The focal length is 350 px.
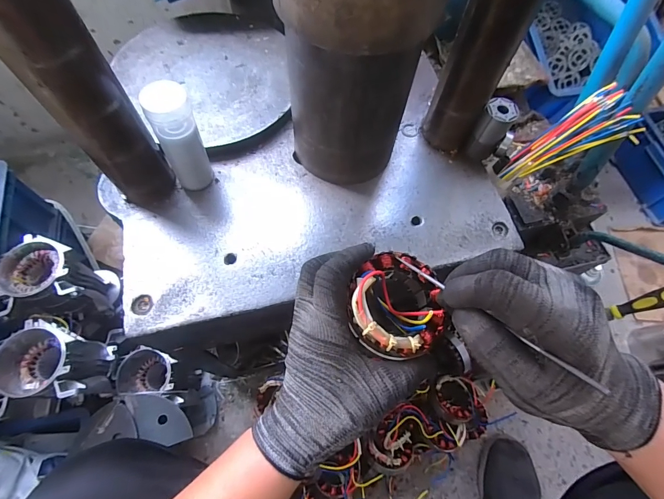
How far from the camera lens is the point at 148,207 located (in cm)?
42.0

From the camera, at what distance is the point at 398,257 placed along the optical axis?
297 millimetres

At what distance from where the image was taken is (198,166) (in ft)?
1.325

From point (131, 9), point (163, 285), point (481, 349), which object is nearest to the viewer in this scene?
point (481, 349)

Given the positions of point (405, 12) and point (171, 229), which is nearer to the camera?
point (405, 12)

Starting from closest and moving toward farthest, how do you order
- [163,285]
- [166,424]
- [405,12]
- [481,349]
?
1. [481,349]
2. [405,12]
3. [163,285]
4. [166,424]

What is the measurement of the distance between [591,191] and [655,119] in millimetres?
662

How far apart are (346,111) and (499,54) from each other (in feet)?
0.563

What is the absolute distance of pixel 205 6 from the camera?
0.804m

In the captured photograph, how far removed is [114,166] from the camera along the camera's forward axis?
1.201 feet

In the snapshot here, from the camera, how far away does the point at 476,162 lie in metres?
0.465

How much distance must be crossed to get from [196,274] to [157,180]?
0.123 m

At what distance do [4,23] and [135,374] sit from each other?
0.592 metres

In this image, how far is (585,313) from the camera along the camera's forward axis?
0.651 ft

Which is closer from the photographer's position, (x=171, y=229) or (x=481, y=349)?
(x=481, y=349)

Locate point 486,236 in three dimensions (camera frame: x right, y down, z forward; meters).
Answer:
(0.188, -0.016, 0.421)

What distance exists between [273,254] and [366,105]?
0.620 feet

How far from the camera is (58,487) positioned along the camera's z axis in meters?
0.296

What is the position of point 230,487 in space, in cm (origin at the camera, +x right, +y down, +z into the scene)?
(-7.1, 16.6, 24.1)

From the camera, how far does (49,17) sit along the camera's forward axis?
24.2 centimetres

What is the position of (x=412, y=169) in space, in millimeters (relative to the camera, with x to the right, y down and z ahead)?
(107, -106, 460)

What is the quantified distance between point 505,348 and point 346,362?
0.105m

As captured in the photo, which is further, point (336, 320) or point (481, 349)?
point (336, 320)
